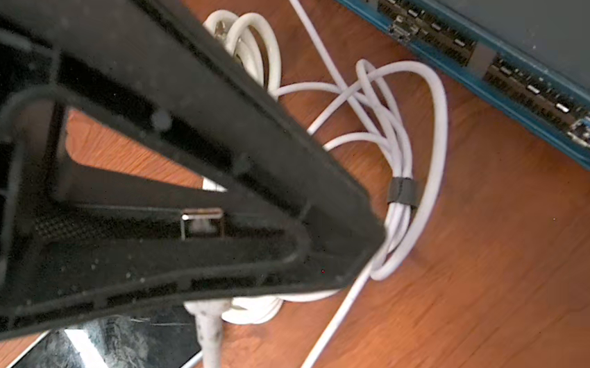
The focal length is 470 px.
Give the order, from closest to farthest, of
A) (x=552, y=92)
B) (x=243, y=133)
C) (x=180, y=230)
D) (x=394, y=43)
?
(x=243, y=133) < (x=180, y=230) < (x=552, y=92) < (x=394, y=43)

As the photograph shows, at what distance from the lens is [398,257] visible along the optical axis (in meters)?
0.270

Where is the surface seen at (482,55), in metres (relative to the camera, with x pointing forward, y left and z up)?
(0.287, -0.090, 0.062)

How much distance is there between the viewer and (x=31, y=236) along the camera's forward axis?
0.076 m

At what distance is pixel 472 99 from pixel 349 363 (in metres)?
0.155

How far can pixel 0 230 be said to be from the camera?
0.222 feet

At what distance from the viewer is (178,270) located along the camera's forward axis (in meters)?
0.083

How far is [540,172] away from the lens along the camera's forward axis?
0.292 meters

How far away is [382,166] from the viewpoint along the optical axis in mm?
299

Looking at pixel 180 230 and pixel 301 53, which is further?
pixel 301 53

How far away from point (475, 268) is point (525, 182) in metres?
0.050

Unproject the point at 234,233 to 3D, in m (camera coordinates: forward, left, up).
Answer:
(0.093, 0.012, -0.009)

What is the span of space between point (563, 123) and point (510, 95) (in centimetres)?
2.7

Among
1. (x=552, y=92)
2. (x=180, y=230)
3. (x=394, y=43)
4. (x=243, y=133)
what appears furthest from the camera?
(x=394, y=43)

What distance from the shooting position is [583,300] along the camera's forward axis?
0.272m

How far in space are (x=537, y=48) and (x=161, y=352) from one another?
23.9 cm

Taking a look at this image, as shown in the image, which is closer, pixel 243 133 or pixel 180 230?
pixel 243 133

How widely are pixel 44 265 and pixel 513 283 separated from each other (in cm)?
25.1

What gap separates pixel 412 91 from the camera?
1.021 ft

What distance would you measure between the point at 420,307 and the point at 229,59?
22.7 centimetres

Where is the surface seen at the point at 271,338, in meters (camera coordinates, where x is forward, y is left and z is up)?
(0.271, 0.016, -0.083)

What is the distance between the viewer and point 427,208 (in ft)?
0.893
